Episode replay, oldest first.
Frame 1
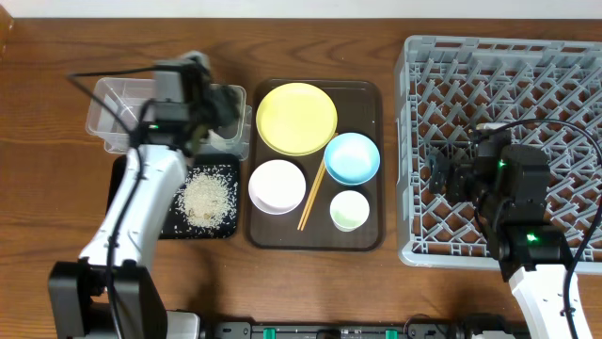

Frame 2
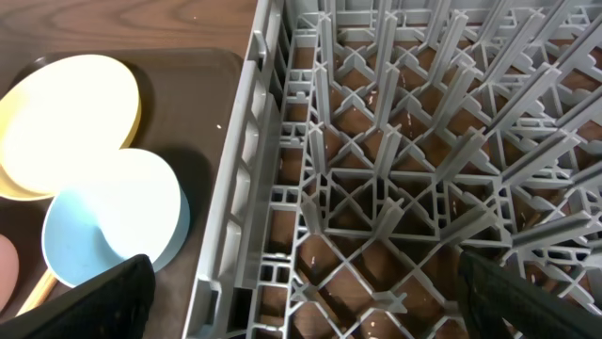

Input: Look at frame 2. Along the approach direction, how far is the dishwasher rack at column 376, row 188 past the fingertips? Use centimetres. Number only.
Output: 16.6
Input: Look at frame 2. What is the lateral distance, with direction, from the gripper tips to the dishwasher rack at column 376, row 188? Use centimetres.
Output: right 6.8
